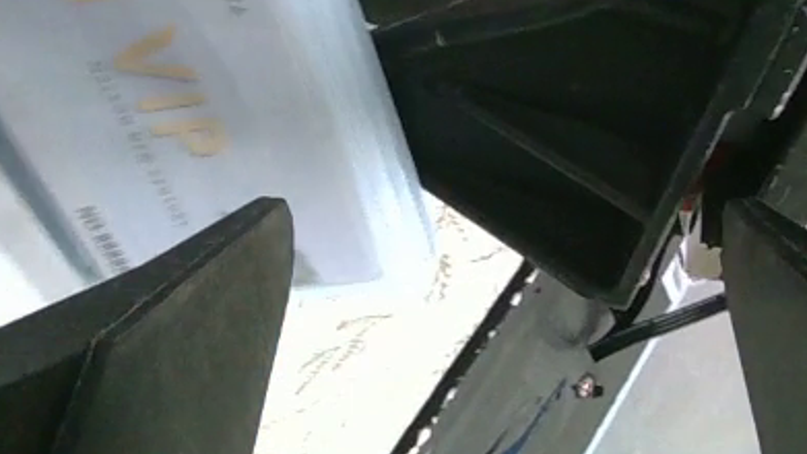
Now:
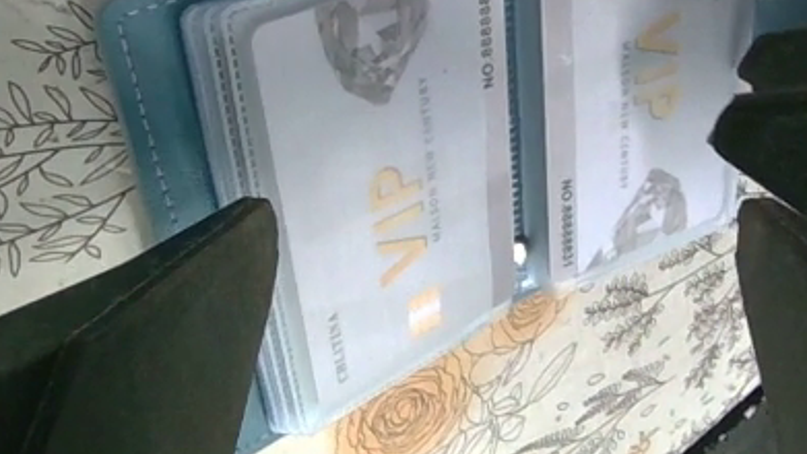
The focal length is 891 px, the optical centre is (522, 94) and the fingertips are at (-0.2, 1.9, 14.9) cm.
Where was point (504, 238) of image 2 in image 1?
[51, 273]
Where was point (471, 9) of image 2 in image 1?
out of view
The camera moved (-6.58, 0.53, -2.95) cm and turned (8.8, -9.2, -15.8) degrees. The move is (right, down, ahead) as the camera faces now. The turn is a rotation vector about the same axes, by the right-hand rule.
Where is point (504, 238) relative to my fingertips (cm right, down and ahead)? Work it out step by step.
Same point in image 1: (51, 273)
Lens distortion: small
With the camera's turn undone = (51, 273) rotated by (-8.8, 9.2, 15.8) degrees = (161, 288)
Disparity in x = 161 - 504 = -343 px
Pixels from centre = 161 - 522 = -361 px
Depth = (focal length * move right - pixels from centre * move ahead) / disparity = (891 * (-6.58) - (-361) * (-2.95)) / (-343) = (-5862.78 - 1064.95) / (-343) = -6927.73 / (-343) = 20.2 cm
Right of the camera = (x - centre x) * depth / focal length = (504 - 522) * 20.2 / 891 = -0.4 cm
Down from the camera = (y - centre y) * depth / focal length = (238 - 94) * 20.2 / 891 = 3.3 cm
Offset = (right, down, depth) - fingertips = (-0.4, 3.3, 20.2) - (-0.2, 1.9, 14.9) = (-0.2, 1.4, 5.3) cm
If I closed now, would that point be between the fingertips? no
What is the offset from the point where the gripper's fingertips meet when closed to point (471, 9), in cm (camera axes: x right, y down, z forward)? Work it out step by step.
Same point in image 1: out of view, so can't triangulate
Estimated depth ~ 17.9 cm
Right of the camera = (x - centre x) * depth / focal length = (471 - 522) * 17.9 / 891 = -1.0 cm
Down from the camera = (y - centre y) * depth / focal length = (9 - 94) * 17.9 / 891 = -1.7 cm
Offset = (right, down, depth) - fingertips = (-1.0, -1.7, 17.9) - (-0.2, 1.9, 14.9) = (-0.8, -3.6, 3.0) cm
If I closed now, would that point be between the fingertips? no
